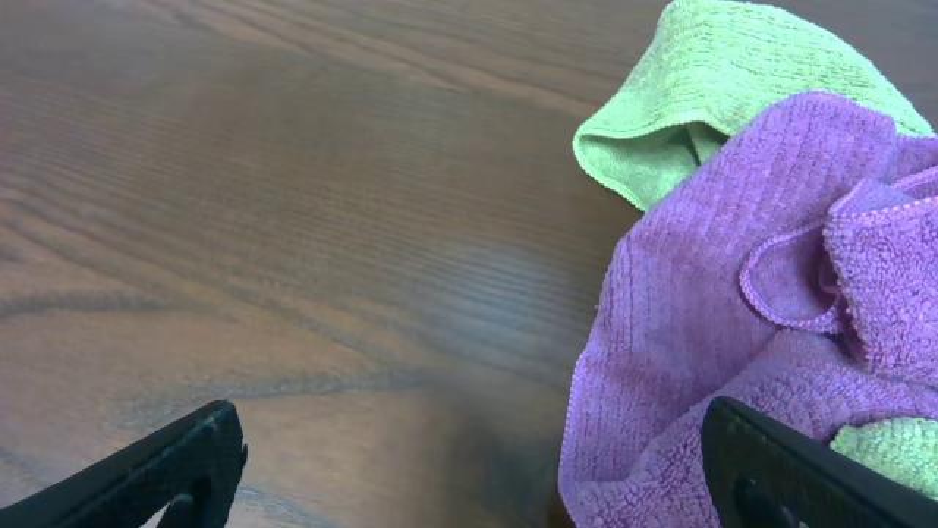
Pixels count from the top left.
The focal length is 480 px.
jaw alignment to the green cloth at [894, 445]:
right by 14 cm; down by 5 cm
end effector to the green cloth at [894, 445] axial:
5 cm
